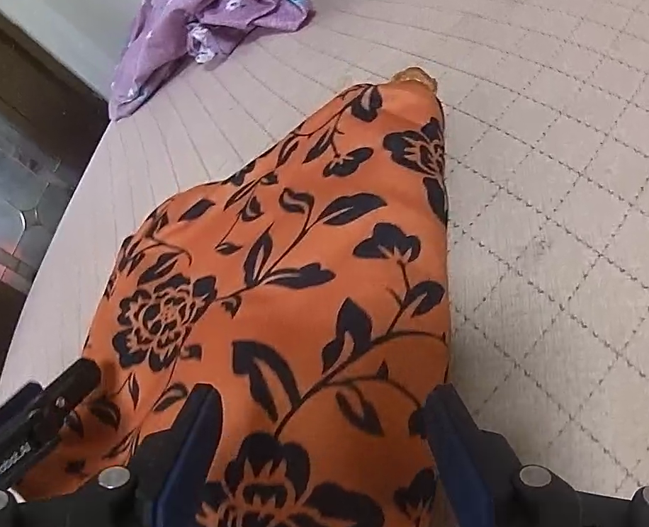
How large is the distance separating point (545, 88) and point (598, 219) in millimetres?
107

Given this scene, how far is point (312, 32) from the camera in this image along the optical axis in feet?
1.374

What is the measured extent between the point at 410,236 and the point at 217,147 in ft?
0.842

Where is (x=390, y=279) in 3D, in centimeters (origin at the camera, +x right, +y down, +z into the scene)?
(2.7, 0.7, 17.7)

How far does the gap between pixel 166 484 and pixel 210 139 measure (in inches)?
14.62

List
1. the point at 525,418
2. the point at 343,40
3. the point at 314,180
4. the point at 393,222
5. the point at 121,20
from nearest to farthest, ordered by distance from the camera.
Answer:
1. the point at 525,418
2. the point at 393,222
3. the point at 314,180
4. the point at 343,40
5. the point at 121,20

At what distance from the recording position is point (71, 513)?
0.059 m

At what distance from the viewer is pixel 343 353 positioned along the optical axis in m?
0.159

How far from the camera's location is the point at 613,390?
142 mm

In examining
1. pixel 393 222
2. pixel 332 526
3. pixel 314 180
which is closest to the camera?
pixel 332 526

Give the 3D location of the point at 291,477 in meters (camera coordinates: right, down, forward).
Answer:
(-0.011, 0.072, 0.134)

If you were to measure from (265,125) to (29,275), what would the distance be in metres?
0.850

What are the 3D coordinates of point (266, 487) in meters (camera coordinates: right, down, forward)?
(-0.020, 0.077, 0.134)

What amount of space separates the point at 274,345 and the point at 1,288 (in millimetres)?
970

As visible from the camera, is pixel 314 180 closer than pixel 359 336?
No

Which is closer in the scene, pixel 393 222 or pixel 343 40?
pixel 393 222

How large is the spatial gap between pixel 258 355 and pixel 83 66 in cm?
113.9

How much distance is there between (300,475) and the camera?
0.133 m

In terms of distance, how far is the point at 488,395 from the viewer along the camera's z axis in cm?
17.1

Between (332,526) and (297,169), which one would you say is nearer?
(332,526)

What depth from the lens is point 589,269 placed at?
0.564 feet

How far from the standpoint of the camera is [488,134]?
24.2 cm

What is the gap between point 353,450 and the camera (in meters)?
0.135
